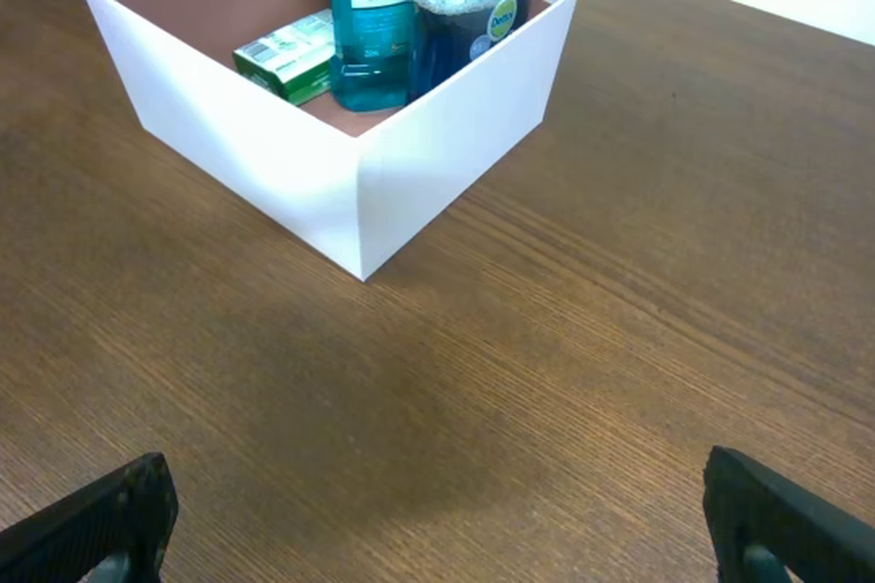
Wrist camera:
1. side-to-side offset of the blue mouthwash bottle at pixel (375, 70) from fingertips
Left: 3.5 cm
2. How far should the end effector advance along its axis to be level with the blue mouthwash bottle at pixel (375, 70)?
29.8 cm
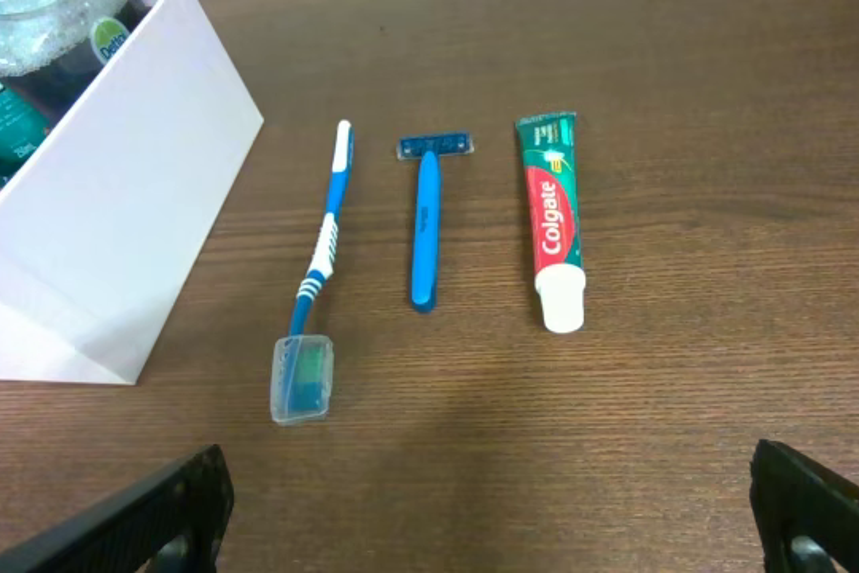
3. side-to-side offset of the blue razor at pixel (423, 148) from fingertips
Left: 3.3 cm
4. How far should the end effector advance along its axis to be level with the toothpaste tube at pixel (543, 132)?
22.0 cm
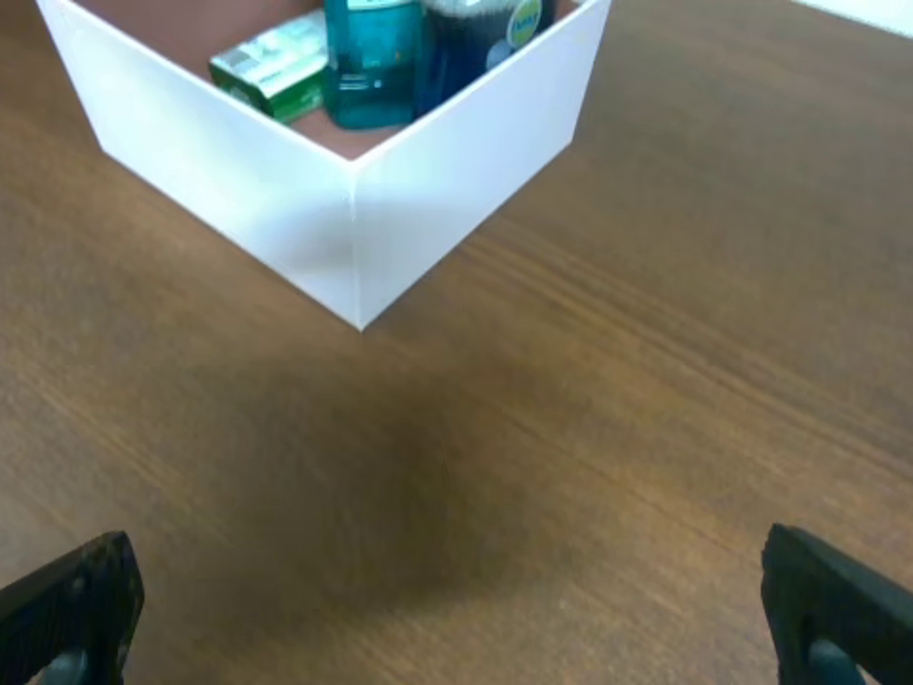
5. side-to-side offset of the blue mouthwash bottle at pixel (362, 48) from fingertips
Left: 4.1 cm
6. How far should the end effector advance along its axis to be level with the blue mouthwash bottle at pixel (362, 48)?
28.8 cm
